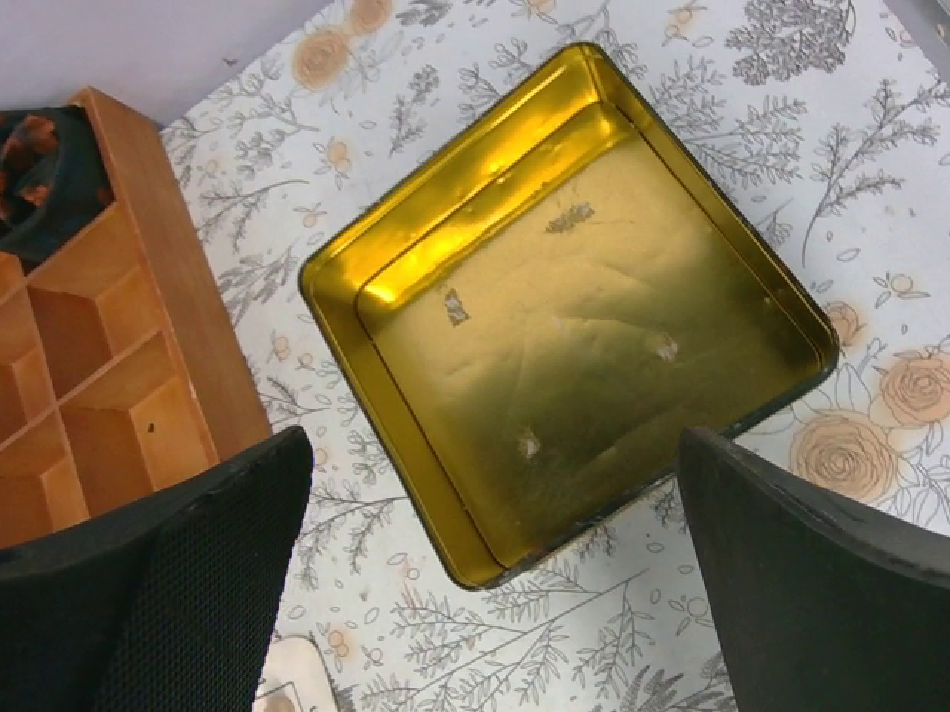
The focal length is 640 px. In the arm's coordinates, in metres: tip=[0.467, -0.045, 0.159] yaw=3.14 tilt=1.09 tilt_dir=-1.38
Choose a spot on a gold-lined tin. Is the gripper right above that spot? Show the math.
Gold-lined tin: pixel (560, 307)
Spot straight below the gripper: (613, 459)
Gap right in the image ≈ -0.022 m
Gap up in the image ≈ 0.071 m
Image right, in the arm's axes = (cos(yaw), sin(yaw)) = (cos(3.14), sin(3.14)) = (-1.000, 0.002)
Image up, in the arm's axes = (-sin(yaw), cos(yaw)) = (-0.002, -1.000)
Move = gap right * image right + gap up * image up = -0.022 * (-1.000, 0.002) + 0.071 * (-0.002, -1.000) = (0.022, -0.071) m
Target = tip + move = (0.467, -0.045) + (0.022, -0.071) = (0.489, -0.116) m
Length of the move = sqrt(0.022^2 + (-0.071)^2) = 0.074 m
Lined up (within 0.02 m)? 0.074 >= 0.02, so no
